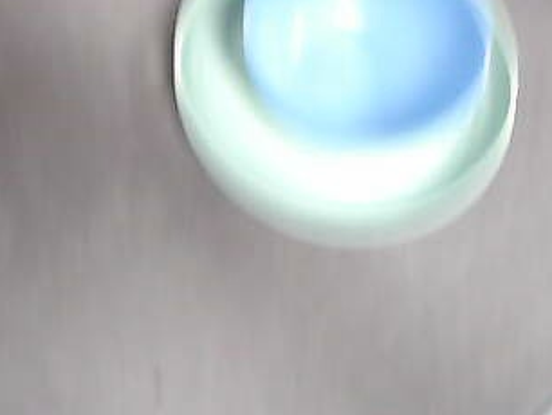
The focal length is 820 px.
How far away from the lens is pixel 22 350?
428 mm

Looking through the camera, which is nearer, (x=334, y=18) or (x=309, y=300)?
(x=309, y=300)

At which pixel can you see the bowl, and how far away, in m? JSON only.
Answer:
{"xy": [363, 29], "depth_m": 0.490}

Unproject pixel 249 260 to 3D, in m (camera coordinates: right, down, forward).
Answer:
(-0.015, 0.030, 0.454)

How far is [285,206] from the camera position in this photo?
461 millimetres

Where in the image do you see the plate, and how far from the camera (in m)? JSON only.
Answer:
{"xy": [273, 154], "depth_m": 0.465}

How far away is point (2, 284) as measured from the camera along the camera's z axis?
435mm

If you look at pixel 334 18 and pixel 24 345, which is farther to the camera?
pixel 334 18

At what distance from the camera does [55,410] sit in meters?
0.423

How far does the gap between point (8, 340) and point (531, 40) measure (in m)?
0.356

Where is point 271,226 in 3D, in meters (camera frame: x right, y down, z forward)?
(-0.003, 0.011, 0.461)

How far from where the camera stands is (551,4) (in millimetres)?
521

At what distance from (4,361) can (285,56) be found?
0.230 meters

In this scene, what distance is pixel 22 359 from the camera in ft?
1.400

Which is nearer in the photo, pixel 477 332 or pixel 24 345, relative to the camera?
pixel 24 345

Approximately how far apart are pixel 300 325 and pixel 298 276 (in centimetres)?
2.7

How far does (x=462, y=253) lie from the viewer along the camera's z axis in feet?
1.549

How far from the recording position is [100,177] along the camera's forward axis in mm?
455

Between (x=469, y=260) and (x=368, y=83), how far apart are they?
118mm
